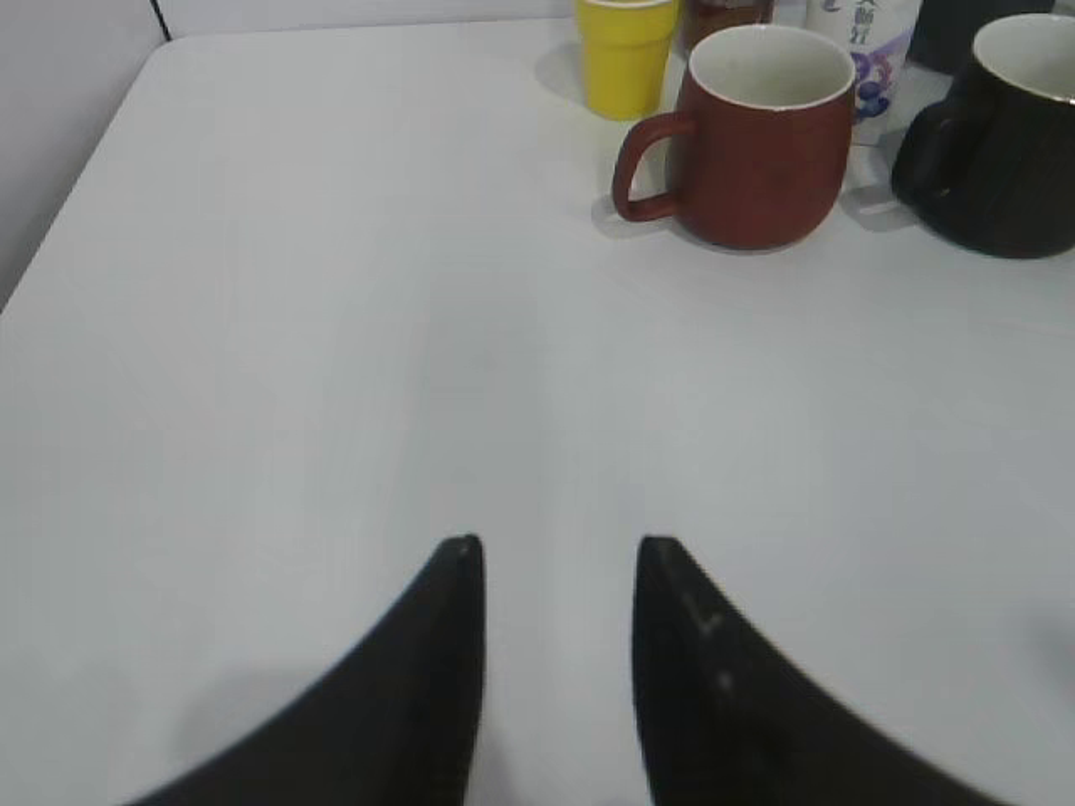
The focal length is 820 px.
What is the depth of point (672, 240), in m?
0.43
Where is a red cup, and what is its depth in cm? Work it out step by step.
Location: (756, 138)
Endpoints: (670, 111), (848, 162)
Span in the image = sqrt((848 - 670)^2 + (162 - 111)^2) = 185 px
Actual span: about 8.9 cm
Distance from the camera = focal length * actual span / span in the image = 820 * 8.9 / 185 = 39.4 cm
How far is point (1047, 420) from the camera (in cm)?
34.6
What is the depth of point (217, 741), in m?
0.27
